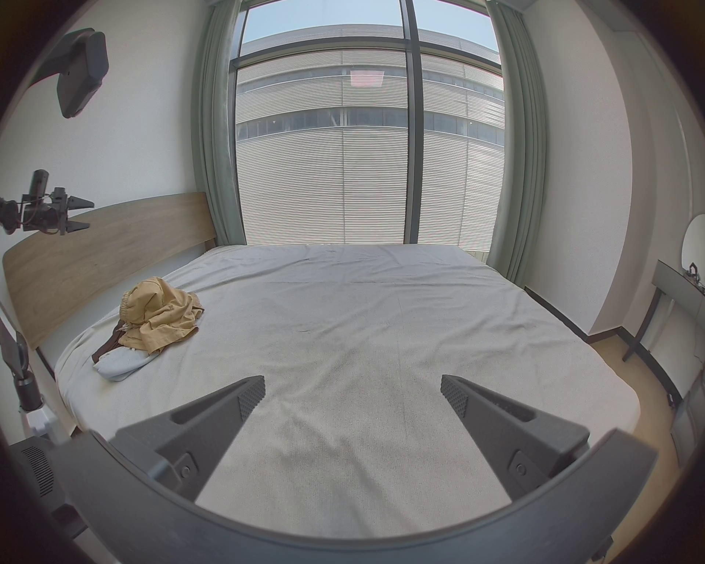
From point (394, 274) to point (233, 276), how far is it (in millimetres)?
779

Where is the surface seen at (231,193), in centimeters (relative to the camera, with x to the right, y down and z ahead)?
(-92.0, -68.1, 123.7)

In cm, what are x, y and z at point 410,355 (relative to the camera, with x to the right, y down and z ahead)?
(13.7, 17.0, 40.9)

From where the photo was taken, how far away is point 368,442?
0.805ft

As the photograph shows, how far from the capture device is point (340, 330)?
50.5 cm

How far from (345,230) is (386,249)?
17.24 inches

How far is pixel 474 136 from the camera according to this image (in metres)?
1.060

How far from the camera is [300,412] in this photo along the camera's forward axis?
29.8 cm

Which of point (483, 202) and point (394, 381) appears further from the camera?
point (483, 202)

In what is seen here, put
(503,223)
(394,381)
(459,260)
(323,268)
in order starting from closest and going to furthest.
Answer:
(394,381) < (323,268) < (459,260) < (503,223)

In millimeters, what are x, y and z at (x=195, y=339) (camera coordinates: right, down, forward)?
(-460, 170, 453)

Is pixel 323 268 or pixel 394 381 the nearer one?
pixel 394 381

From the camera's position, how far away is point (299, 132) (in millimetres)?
1203

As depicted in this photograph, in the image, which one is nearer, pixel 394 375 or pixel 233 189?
pixel 394 375

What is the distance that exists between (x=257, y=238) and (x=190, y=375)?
1.383m

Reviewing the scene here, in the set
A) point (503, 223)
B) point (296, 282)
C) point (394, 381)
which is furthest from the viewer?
point (503, 223)

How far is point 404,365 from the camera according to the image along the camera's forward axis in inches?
15.18

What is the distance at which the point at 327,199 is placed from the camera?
1411 mm

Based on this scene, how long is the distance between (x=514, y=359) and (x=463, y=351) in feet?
0.465

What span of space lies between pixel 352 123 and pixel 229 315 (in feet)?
4.902

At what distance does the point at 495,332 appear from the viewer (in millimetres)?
457

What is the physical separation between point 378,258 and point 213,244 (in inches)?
54.16

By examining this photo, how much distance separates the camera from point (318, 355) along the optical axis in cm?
42.8
